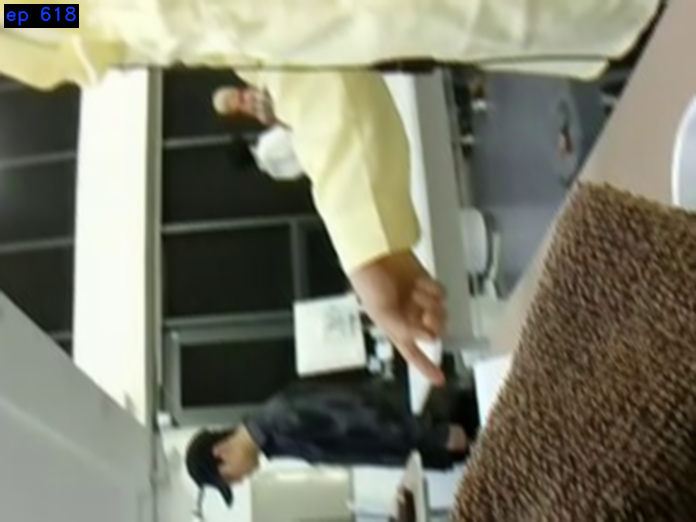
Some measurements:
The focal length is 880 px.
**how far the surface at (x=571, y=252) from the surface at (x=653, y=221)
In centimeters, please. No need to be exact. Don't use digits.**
One centimetre.

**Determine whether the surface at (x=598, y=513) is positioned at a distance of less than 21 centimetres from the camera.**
Yes.

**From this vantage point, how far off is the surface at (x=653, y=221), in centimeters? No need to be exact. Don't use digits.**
Eleven centimetres.

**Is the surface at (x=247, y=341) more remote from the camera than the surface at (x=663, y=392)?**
Yes.

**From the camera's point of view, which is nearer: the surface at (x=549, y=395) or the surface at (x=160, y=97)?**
The surface at (x=549, y=395).

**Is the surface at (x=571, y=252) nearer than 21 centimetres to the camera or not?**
Yes.

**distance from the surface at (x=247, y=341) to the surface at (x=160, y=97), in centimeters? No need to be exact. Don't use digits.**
One hundred ninety-three centimetres.

